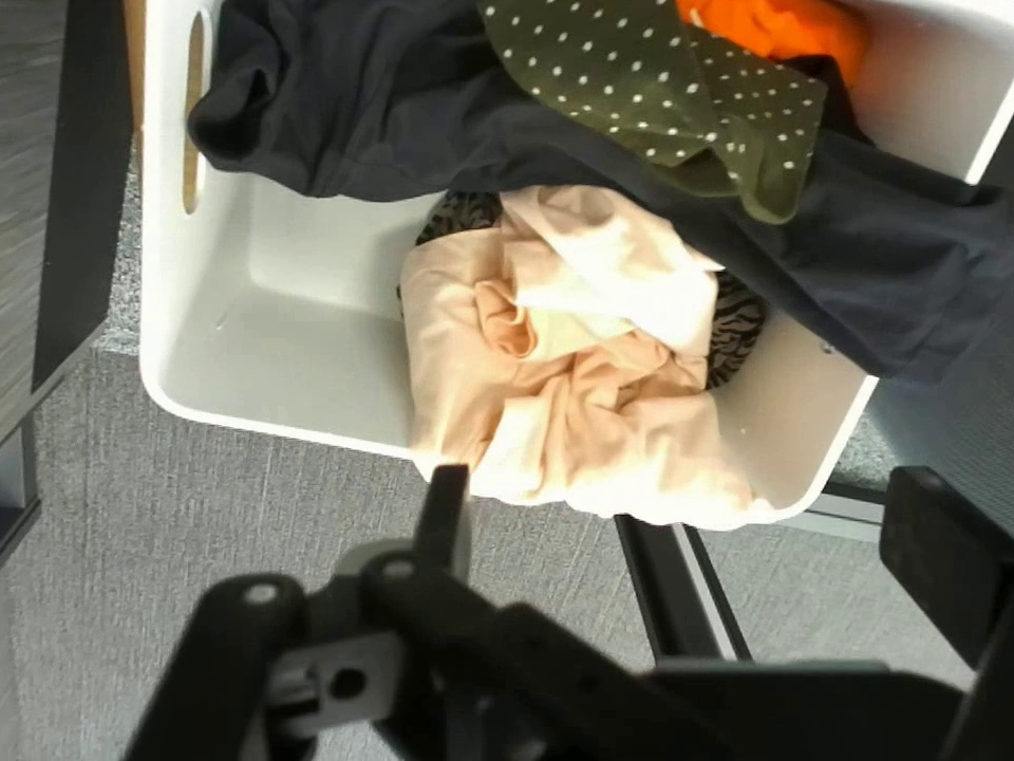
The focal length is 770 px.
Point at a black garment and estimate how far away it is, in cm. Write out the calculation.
Location: (364, 104)
Opposite edges: (217, 43), (1008, 292)
Apparent size = √((1008 − 217)² + (292 − 43)²) = 829 px
Physical size ≈ 40.4 cm
Depth = focal length × physical size ÷ apparent size = 770 × 40.4 ÷ 829 = 37.5 cm
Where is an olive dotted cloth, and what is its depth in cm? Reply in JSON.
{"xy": [707, 109], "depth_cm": 32.6}
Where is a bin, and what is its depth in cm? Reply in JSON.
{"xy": [275, 357], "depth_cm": 48.5}
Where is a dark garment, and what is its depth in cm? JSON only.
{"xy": [468, 209], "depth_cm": 48.1}
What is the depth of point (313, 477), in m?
1.383
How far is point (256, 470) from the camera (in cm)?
136.5
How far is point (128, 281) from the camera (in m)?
1.173
